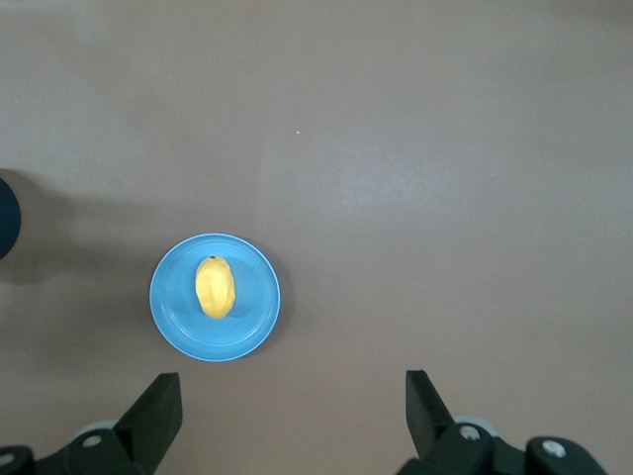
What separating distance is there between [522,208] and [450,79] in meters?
0.23

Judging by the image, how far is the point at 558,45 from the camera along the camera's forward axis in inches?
23.40

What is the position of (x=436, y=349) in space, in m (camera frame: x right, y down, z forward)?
(0.191, 0.180, 0.619)

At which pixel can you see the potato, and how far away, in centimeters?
(215, 287), 53.9 centimeters

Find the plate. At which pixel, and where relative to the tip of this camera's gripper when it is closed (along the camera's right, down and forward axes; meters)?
[259,298], offset (-0.081, 0.033, 0.433)

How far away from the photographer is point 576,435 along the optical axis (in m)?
0.64

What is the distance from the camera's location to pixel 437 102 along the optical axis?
1.950 feet

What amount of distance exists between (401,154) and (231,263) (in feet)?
1.03

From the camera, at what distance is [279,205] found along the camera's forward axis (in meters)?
0.60

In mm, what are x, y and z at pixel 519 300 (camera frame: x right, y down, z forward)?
(326, 100, 618)

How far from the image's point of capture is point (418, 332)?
0.62 metres

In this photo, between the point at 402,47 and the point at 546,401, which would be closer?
the point at 402,47

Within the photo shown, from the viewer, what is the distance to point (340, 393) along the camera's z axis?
61.9 cm

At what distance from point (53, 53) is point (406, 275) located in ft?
2.09

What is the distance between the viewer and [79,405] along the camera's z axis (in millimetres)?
608

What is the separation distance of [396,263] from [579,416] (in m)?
0.41

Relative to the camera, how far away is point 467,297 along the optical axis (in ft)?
2.02
